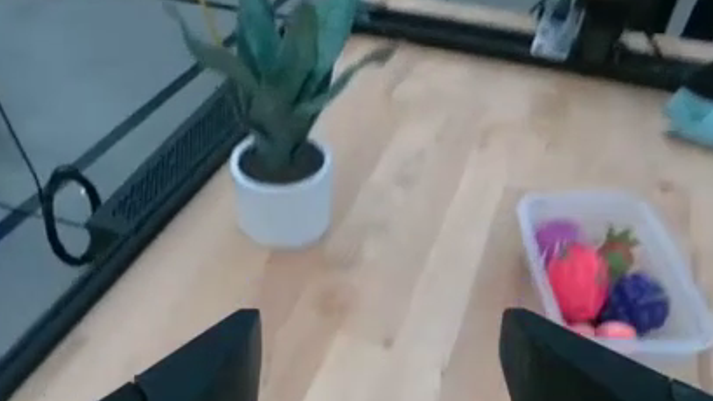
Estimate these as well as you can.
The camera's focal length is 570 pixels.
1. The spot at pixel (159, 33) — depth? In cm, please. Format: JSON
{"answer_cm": 260.3}
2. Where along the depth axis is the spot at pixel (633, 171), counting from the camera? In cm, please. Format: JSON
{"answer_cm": 64.1}
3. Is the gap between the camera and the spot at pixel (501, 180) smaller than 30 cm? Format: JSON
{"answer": false}
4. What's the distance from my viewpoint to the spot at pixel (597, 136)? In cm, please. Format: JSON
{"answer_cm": 69.3}
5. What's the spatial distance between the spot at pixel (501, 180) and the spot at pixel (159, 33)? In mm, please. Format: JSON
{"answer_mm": 2363}
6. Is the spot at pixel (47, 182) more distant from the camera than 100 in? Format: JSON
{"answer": false}
